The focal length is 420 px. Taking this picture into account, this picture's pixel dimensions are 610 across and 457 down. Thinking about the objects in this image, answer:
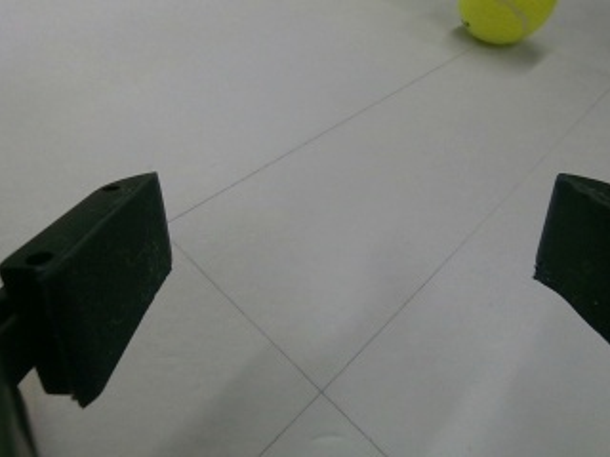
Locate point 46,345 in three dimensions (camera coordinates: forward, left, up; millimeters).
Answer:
(64, 39, -18)

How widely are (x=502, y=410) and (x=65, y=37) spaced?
301 millimetres

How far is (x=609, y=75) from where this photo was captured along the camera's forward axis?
282 millimetres

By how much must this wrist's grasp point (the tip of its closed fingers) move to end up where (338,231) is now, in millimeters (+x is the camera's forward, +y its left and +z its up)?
(63, -3, -6)

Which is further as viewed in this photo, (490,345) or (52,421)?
(490,345)

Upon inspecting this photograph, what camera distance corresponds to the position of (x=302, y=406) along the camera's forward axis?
0.124 m

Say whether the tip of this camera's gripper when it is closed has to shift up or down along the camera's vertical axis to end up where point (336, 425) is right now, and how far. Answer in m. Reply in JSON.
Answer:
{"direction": "down", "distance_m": 0.063}

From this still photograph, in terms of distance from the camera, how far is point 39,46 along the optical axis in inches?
9.75

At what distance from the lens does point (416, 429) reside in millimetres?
121

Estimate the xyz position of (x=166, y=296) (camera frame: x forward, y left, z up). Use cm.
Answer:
(14.5, 4.7, -2.3)

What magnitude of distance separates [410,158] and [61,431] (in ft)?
0.573

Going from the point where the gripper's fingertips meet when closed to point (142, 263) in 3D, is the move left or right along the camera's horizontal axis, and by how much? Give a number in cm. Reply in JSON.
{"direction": "left", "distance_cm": 4.3}

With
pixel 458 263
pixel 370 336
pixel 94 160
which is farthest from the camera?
pixel 94 160

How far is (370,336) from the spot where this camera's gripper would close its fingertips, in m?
0.054

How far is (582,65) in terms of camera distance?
28.9cm

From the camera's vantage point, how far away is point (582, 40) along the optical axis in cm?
31.7

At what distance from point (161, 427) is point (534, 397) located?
4.54 inches

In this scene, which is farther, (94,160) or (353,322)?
(94,160)

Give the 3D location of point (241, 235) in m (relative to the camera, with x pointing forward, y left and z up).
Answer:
(0.166, 0.025, -0.003)

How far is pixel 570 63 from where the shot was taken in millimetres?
289

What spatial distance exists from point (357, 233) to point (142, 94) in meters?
0.142

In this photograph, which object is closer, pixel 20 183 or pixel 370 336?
pixel 370 336

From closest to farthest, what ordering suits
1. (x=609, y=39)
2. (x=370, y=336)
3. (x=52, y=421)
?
(x=52, y=421) < (x=370, y=336) < (x=609, y=39)

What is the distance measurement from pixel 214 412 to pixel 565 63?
12.72 inches

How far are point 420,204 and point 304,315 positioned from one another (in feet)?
0.254

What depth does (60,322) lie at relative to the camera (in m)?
0.062

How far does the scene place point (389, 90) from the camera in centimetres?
24.6
